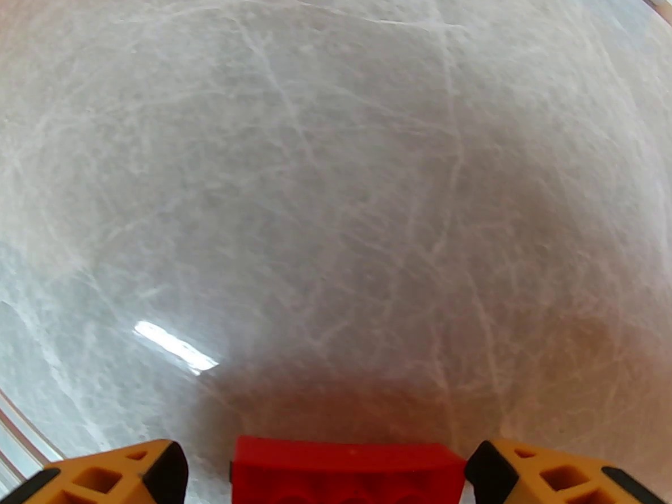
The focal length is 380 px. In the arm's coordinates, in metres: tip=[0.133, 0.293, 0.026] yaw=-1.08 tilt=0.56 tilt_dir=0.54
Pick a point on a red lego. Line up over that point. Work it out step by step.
Red lego: at (288, 486)
Where the gripper would land: (330, 444)
Error right in the picture ≈ -0.011 m
Error up in the picture ≈ -0.010 m
Picture right, in the arm's axes = (cos(yaw), sin(yaw)) = (cos(-1.08), sin(-1.08)) = (0.471, -0.882)
Picture up, in the arm's axes = (-sin(yaw), cos(yaw)) = (0.882, 0.471)
Move = error right · picture right + error up · picture up = -0.011 · (0.471, -0.882) + (-0.010) · (0.882, 0.471) = (-0.014, 0.005) m
New position = tip + move = (0.133, 0.293) + (-0.014, 0.005) = (0.119, 0.298) m
Length of the move = √((-0.014)² + 0.005²) = 0.015 m
Lined up before the move (within 0.02 m)? 0.015 < 0.02, so yes
